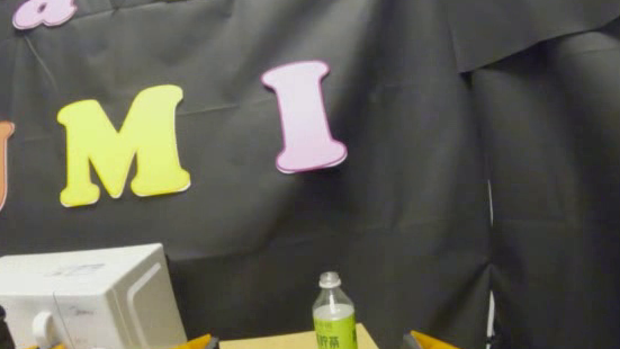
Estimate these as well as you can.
What's the camera depth reading for the spot at pixel x=439, y=3?
Answer:
84.9 cm.
What's the camera depth reading for the green-labelled bottle at x=337, y=332?
Answer:
46.2 cm.
What's the camera depth reading for the microwave at x=81, y=310?
Answer:
35.7 cm.
What's the camera depth reading for the spot at pixel x=439, y=79?
Answer:
83.2 cm.
